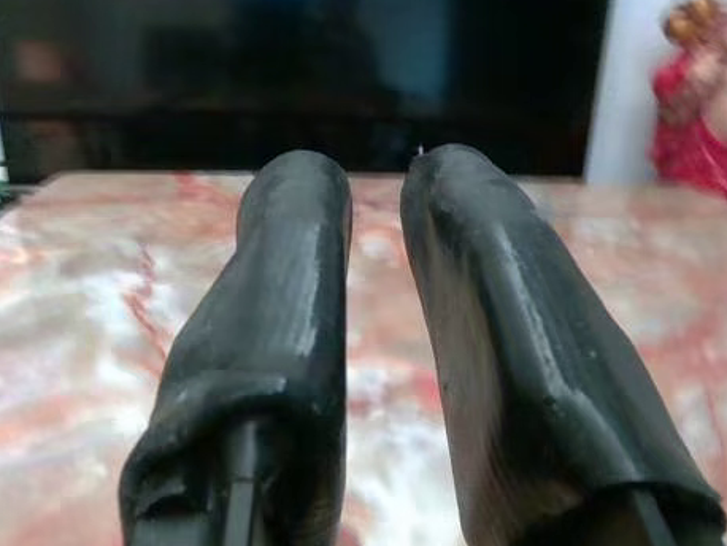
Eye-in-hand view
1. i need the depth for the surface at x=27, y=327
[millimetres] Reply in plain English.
Relative to the camera, the surface at x=27, y=327 sits at a depth of 459mm.
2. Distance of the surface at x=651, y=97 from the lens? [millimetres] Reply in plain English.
Measured from the camera, the surface at x=651, y=97 is 1297mm away.
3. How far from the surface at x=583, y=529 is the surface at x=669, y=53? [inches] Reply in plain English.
distance from the surface at x=669, y=53 to the surface at x=583, y=529 is roughly 55.5in
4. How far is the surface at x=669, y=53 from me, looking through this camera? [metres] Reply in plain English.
The range from the camera to the surface at x=669, y=53 is 1.262m.
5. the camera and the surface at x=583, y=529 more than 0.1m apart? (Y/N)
N
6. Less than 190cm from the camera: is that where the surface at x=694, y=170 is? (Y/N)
Y
